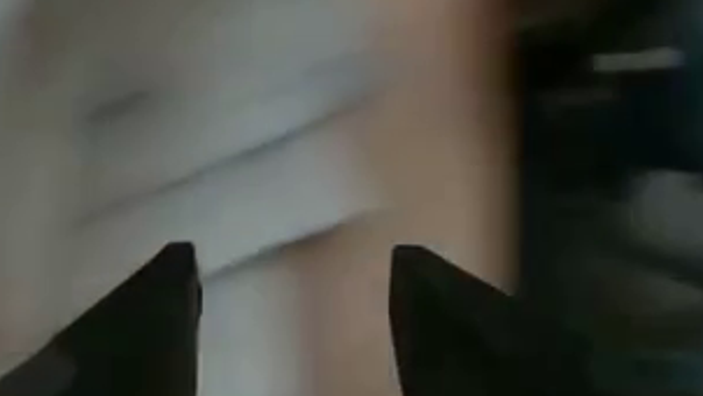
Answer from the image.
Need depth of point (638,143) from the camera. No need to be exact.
23 cm
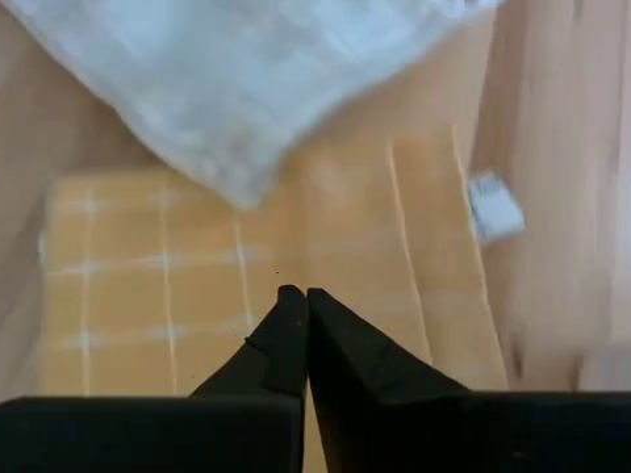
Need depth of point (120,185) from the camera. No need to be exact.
22 cm
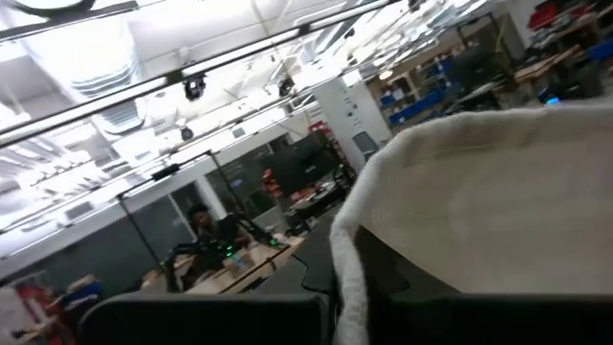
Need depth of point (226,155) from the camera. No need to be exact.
450 cm
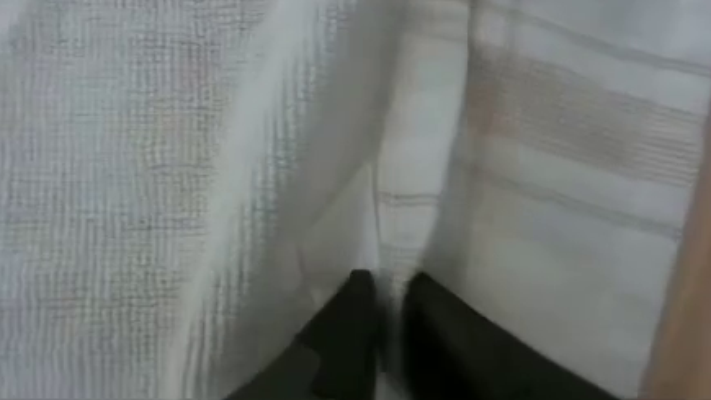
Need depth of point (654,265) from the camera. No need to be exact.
12 cm
